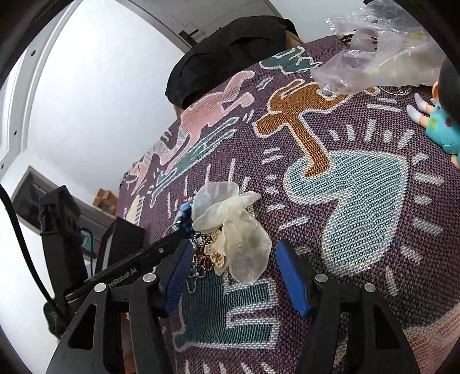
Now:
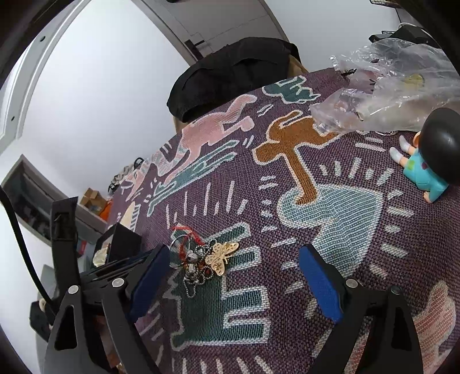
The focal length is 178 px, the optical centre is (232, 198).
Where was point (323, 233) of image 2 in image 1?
[341, 208]
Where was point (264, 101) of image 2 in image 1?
[263, 75]
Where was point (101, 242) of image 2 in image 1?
[106, 239]
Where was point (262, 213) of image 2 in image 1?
[267, 190]
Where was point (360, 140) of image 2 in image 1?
[372, 101]
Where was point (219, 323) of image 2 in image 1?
[221, 322]
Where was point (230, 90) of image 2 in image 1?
[228, 72]
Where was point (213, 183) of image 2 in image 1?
[213, 164]
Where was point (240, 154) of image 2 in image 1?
[240, 130]
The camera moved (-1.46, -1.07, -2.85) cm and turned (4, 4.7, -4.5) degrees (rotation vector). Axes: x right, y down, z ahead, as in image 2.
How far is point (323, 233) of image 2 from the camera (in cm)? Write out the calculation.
In image 1: (341, 208)
Lens distortion: too large to triangulate
Estimated depth ≈ 14.6 cm
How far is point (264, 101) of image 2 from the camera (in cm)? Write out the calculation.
In image 1: (263, 75)
Lens distortion: too large to triangulate
Estimated depth ≈ 33.6 cm
